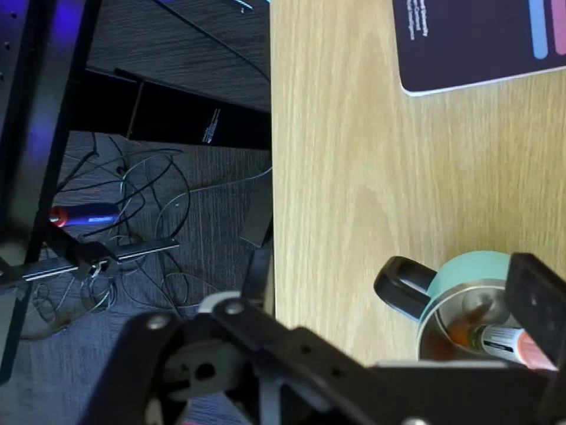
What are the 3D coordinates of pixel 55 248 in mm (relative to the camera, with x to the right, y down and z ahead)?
(-223, 35, 441)

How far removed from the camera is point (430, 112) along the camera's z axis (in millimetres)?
338

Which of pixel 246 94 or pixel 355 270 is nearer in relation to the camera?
pixel 355 270

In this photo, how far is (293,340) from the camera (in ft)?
0.31

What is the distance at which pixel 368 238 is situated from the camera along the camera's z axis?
368mm

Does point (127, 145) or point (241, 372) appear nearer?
point (241, 372)

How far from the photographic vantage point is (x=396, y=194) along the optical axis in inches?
13.94

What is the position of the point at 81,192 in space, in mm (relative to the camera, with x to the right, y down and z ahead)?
(-617, -61, 1376)

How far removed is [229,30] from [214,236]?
0.58m

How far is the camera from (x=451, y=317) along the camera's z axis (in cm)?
33.6

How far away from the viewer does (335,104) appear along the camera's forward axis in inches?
14.42

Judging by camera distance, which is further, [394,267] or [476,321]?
[476,321]

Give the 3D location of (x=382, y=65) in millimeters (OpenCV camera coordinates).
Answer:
(81, -119, 348)

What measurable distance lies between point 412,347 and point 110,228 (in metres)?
1.23

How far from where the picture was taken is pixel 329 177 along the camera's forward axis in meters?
0.38

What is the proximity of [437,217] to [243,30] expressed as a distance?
3.328 ft

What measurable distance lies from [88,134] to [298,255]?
1.13 m

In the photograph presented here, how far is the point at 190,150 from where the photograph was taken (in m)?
1.25

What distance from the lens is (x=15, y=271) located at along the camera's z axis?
37.1 centimetres

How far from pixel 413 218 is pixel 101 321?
1380 mm

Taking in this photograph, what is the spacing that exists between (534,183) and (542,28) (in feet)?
0.36

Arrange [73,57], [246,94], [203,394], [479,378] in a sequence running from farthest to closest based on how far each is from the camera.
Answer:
[246,94], [73,57], [203,394], [479,378]

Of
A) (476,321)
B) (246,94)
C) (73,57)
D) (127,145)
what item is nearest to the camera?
(476,321)
